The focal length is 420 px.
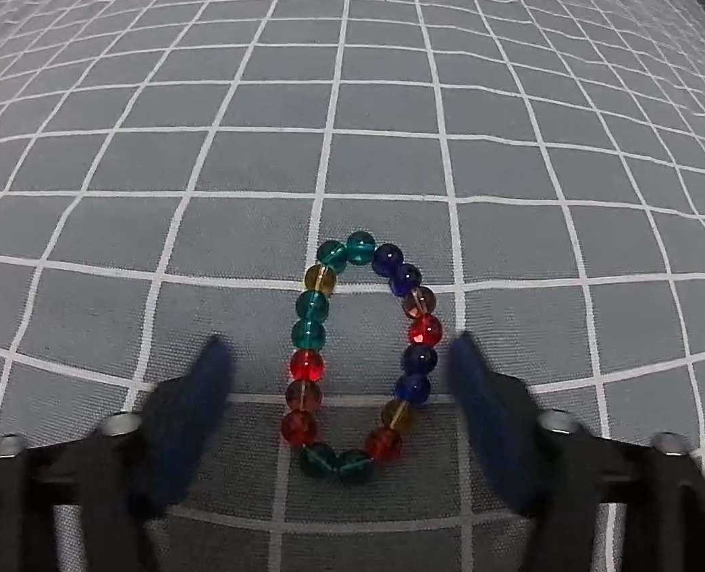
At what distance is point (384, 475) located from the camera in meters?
0.104

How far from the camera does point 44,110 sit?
16.7cm

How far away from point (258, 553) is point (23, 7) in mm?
490

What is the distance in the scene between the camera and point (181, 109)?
0.553ft

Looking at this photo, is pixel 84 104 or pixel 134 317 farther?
pixel 84 104

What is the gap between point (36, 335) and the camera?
111 mm

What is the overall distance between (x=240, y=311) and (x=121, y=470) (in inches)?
2.72

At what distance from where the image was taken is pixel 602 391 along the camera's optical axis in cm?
11.7

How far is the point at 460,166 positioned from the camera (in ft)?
0.530

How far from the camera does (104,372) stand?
0.110m

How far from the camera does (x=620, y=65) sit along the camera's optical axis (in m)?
0.237

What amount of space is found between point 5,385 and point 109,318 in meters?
0.048

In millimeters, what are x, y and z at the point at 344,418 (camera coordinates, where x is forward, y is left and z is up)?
(111, 2, -37)

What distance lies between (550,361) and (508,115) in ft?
0.407

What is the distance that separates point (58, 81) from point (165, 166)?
0.128 meters

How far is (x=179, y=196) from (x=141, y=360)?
0.064 m

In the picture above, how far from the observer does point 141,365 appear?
113 mm

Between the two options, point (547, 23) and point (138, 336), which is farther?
point (547, 23)

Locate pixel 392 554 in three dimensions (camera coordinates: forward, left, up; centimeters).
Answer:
(9.3, -1.1, -7.2)

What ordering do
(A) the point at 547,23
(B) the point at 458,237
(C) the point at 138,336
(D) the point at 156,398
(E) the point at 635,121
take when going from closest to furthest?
1. (D) the point at 156,398
2. (C) the point at 138,336
3. (B) the point at 458,237
4. (E) the point at 635,121
5. (A) the point at 547,23

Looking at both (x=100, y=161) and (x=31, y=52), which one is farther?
(x=31, y=52)

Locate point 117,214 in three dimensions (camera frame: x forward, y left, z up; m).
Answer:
(0.138, 0.089, 0.025)

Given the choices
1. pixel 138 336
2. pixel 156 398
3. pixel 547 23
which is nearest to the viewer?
pixel 156 398
